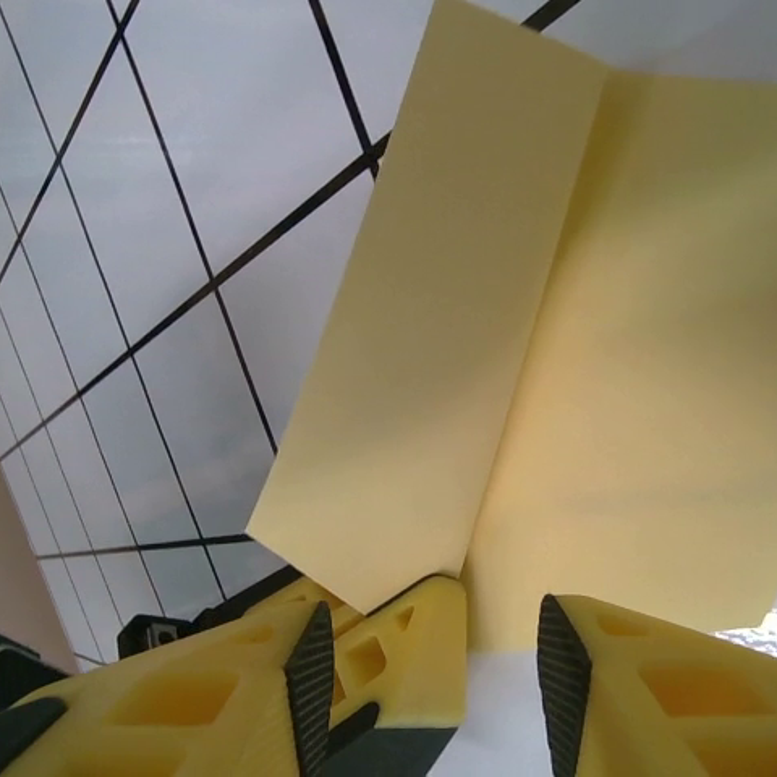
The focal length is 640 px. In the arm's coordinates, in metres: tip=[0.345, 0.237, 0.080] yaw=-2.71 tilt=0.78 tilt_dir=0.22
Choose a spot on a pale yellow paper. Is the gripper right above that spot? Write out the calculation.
Pale yellow paper: at (374, 492)
Spot straight below the gripper: (648, 482)
Gap right in the picture: about -0.044 m
Gap up in the picture: about -0.003 m
Picture right, in the arm's axes = (cos(yaw), sin(yaw)) = (cos(-2.71), sin(-2.71)) = (-0.908, -0.418)
Picture up, in the arm's axes = (-sin(yaw), cos(yaw)) = (0.418, -0.908)
Move = gap right * picture right + gap up * picture up = -0.044 * (-0.908, -0.418) + (-0.003) * (0.418, -0.908) = (0.039, 0.021) m
Target = tip + move = (0.345, 0.237) + (0.039, 0.021) = (0.384, 0.258) m
Length of the move = sqrt(0.039^2 + 0.021^2) = 0.044 m
Lined up (within 0.02 m)? 0.044 >= 0.02, so no
